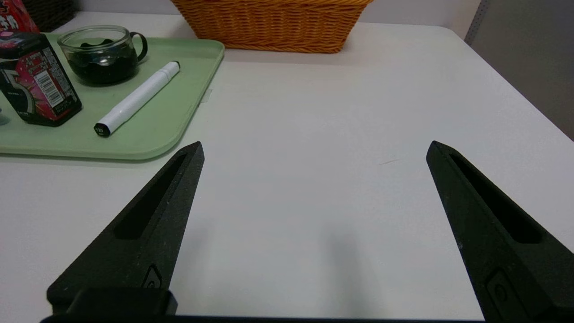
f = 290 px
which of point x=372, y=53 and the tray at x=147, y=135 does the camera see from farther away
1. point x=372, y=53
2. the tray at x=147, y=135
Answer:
1
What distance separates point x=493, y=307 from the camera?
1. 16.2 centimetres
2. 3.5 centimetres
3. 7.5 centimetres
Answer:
3
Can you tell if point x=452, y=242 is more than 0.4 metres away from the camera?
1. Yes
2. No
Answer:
2
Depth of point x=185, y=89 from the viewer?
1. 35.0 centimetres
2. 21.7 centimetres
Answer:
1
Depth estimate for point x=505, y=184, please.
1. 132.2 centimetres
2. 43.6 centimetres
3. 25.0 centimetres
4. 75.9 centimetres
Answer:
3
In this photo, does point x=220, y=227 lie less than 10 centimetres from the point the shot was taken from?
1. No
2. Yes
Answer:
1
